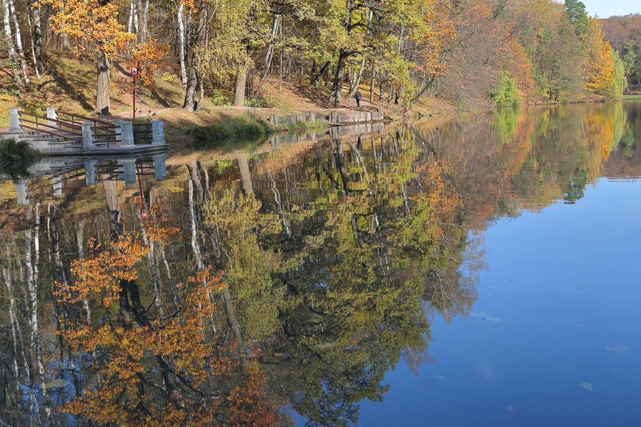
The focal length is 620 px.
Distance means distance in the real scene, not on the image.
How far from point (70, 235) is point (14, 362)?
468 centimetres

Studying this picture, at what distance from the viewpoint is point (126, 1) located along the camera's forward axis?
132ft

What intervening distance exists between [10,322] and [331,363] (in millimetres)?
3199

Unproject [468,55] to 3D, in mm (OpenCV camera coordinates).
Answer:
(14188, -15220, 59736)

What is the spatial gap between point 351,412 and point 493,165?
14752 millimetres

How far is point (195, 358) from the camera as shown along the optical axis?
5078 mm

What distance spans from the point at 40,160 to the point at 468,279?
20035 millimetres

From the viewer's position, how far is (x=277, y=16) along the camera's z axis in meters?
38.1

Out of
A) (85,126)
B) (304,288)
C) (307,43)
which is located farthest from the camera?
(307,43)

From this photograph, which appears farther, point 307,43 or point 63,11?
point 307,43

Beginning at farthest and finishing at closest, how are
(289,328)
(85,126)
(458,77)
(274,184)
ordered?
(458,77), (85,126), (274,184), (289,328)

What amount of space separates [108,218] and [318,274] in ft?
16.4

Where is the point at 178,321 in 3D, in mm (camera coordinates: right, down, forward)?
(-1351, 1025, 5870)

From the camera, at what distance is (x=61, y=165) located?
2081 cm

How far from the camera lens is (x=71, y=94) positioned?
32.8 m

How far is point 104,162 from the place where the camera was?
21.5 m

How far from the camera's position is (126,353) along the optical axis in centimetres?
520

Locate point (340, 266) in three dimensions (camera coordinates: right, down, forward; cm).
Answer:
(24, 65, 766)

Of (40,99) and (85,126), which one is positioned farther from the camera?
(40,99)

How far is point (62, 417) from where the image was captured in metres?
4.24

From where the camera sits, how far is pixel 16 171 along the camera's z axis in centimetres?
1907

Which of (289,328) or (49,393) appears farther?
(289,328)

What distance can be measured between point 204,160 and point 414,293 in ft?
50.8
